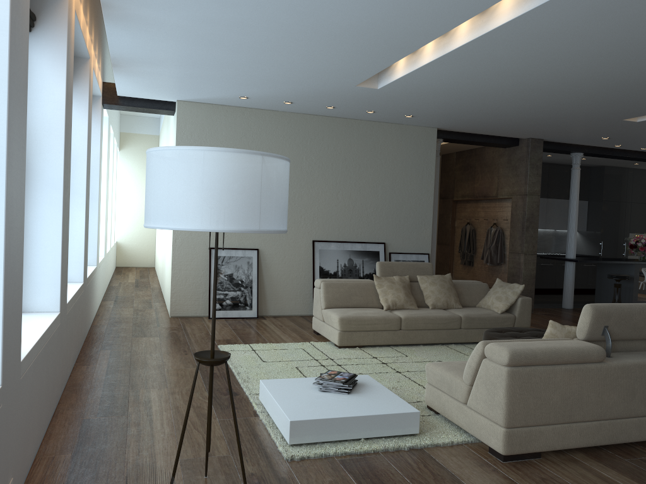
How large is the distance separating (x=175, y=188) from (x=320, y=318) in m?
4.55

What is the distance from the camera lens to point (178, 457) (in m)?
2.70

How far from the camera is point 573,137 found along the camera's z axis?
9223 millimetres

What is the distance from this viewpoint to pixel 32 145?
13.1ft

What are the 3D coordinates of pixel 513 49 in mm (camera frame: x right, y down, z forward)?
(1664, -1681, 4879)

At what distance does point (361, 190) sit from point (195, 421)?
5.32 meters

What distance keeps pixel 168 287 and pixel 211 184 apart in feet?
20.1

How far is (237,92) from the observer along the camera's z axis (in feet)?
23.2

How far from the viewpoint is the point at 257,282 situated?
316 inches

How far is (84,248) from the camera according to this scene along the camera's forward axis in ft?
19.1

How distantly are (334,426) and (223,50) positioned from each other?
359cm

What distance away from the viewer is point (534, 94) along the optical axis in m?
6.44

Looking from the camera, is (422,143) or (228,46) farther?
(422,143)

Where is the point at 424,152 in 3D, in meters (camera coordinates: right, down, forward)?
(1.62, -1.42, 8.87)

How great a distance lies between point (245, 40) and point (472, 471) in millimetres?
3875

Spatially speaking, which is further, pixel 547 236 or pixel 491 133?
pixel 547 236

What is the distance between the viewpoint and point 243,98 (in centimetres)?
734

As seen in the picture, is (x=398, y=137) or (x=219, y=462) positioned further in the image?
(x=398, y=137)

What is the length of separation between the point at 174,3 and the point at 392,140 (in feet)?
16.5

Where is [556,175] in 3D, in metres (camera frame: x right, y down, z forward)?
(5.41, -1.54, 12.94)

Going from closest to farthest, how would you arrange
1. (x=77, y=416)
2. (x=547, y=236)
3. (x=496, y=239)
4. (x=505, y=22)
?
(x=77, y=416)
(x=505, y=22)
(x=496, y=239)
(x=547, y=236)

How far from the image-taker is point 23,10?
251 cm

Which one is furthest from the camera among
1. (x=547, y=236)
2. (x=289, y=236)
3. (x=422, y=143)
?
(x=547, y=236)
